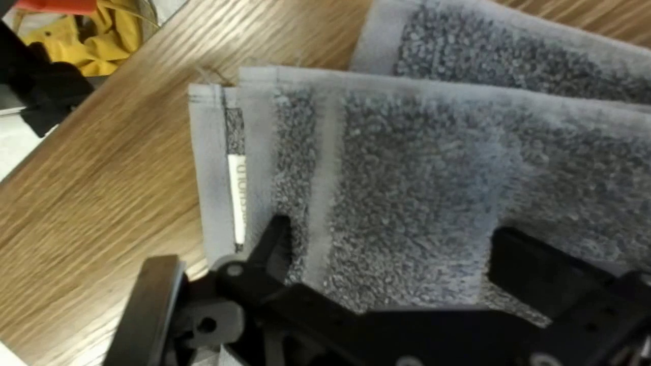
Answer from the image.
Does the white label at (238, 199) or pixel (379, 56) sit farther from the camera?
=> The white label at (238, 199) is the farther one.
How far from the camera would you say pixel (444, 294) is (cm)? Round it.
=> Looks like 16 cm.
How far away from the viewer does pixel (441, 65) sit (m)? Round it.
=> About 0.13 m.
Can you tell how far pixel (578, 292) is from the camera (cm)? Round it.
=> Somewhere near 9 cm.
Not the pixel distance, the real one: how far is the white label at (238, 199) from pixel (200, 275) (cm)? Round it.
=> Just about 5 cm.
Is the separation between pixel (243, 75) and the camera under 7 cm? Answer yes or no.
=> No.
